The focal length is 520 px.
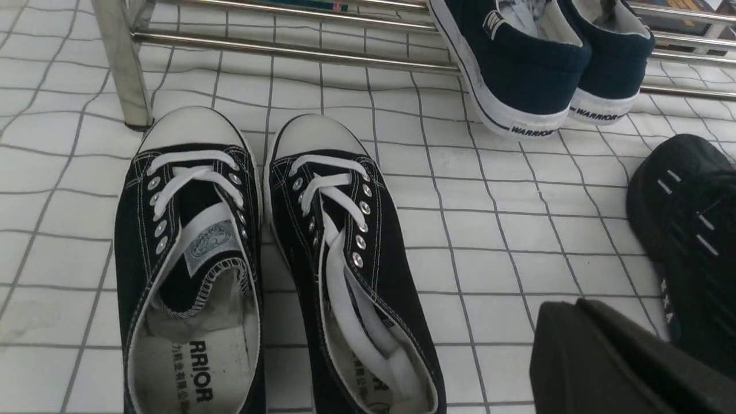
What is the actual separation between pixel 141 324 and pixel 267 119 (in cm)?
24.6

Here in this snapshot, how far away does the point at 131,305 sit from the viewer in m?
0.259

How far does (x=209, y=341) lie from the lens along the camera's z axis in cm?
29.1

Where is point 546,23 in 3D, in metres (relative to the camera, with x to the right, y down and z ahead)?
(0.127, -0.137, 0.377)

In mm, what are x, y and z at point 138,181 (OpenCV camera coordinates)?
(-146, -20, 329)

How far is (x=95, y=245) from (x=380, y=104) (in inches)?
10.71

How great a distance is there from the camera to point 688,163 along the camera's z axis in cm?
44.0

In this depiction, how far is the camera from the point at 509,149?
493 millimetres

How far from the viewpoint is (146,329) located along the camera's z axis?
0.888 feet

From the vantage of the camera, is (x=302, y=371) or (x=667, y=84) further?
(x=667, y=84)

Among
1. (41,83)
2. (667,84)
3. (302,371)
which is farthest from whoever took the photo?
(667,84)

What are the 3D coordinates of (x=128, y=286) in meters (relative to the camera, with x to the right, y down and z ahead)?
(-0.124, 0.038, 0.268)

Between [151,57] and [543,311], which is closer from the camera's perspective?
[543,311]

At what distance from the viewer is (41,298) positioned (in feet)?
1.033

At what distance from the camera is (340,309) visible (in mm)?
274

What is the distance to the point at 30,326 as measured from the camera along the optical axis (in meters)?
0.302

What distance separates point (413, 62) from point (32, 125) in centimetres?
34.3

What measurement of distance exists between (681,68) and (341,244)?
575mm

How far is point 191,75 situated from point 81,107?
0.096 metres

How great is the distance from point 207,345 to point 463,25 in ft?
0.925

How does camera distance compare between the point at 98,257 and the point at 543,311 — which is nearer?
the point at 543,311

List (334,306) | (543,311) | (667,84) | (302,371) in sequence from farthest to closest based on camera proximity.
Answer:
(667,84) > (302,371) > (334,306) > (543,311)

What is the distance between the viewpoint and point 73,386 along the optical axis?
285 millimetres
